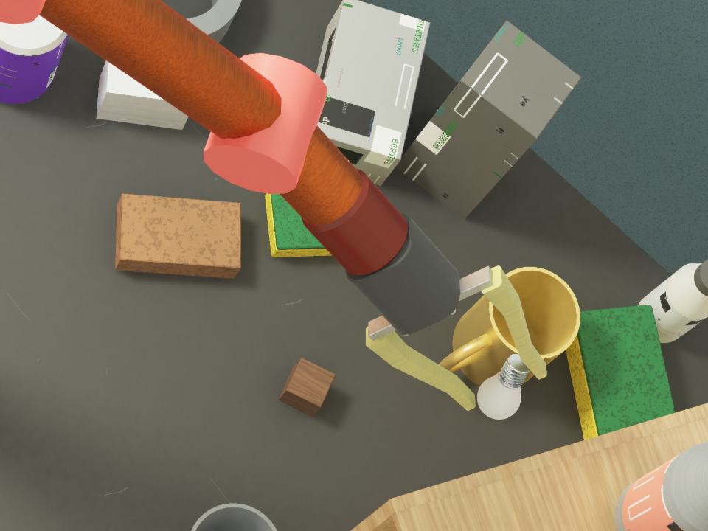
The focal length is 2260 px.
The mug at (542,318) is at a depth of 1.9 m.
The sponge at (618,370) is at a depth of 1.9 m.
The surface at (630,231) is at a depth of 2.5 m.
The surface at (251,137) is at a depth of 1.3 m.
The box at (370,83) is at a depth of 1.9 m.
